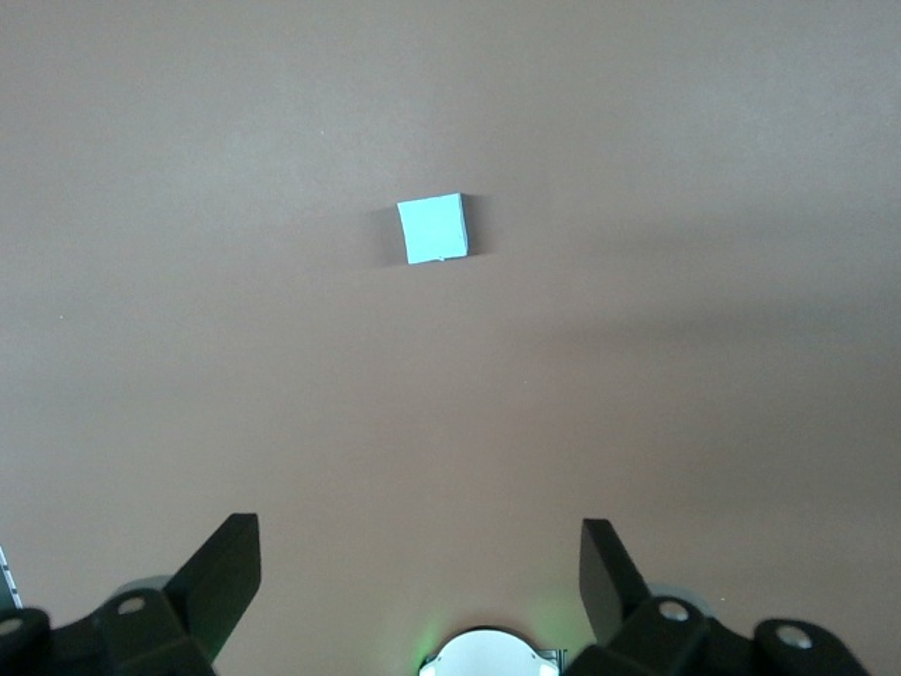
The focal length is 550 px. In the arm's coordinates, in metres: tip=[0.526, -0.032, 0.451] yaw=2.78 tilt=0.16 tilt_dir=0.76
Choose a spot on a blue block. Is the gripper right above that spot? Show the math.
Blue block: pixel (432, 221)
Spot straight below the gripper: (473, 306)
Error right in the image: about -0.037 m
Error up in the image: about 0.093 m
Image right, in the arm's axes = (cos(yaw), sin(yaw)) = (cos(2.78), sin(2.78)) = (-0.935, 0.354)
Image up, in the arm's axes = (-sin(yaw), cos(yaw)) = (-0.354, -0.935)
Move = error right * image right + error up * image up = -0.037 * (-0.935, 0.354) + 0.093 * (-0.354, -0.935) = (0.002, -0.100) m
Target = tip + move = (0.526, -0.032) + (0.002, -0.100) = (0.528, -0.132) m
Distance to move = sqrt(0.002^2 + (-0.100)^2) = 0.100 m
Lined up (within 0.02 m)? 0.100 >= 0.02, so no
